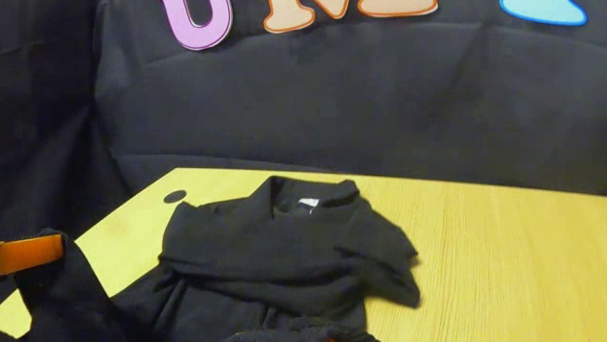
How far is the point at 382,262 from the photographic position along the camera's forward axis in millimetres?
317

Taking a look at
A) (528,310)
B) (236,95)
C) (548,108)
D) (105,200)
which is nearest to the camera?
(528,310)

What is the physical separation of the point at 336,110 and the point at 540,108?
406 mm

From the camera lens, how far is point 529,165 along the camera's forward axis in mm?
484

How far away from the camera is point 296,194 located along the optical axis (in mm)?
533

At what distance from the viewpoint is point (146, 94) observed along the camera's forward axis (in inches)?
33.88

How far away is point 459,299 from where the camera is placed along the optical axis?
0.283m

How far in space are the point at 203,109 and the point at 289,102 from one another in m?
0.252

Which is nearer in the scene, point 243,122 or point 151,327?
point 151,327

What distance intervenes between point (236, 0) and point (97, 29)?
0.624 meters

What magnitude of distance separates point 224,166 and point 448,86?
594mm

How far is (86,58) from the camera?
860 mm

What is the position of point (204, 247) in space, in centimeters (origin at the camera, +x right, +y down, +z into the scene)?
(-12.7, 10.7, 38.0)

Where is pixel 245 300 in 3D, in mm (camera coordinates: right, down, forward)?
(-62, 152, 304)

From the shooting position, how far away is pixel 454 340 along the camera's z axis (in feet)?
0.764

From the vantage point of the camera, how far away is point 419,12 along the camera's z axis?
0.490 m

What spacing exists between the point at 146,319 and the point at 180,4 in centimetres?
81.4

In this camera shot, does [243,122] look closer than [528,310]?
No

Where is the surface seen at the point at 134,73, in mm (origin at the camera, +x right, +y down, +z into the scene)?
(-509, -370, 845)

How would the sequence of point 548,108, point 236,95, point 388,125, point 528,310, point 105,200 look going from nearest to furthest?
point 528,310
point 548,108
point 388,125
point 236,95
point 105,200

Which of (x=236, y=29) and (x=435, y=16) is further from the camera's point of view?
(x=236, y=29)

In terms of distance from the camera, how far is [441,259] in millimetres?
348

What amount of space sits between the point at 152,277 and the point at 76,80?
92.8 cm
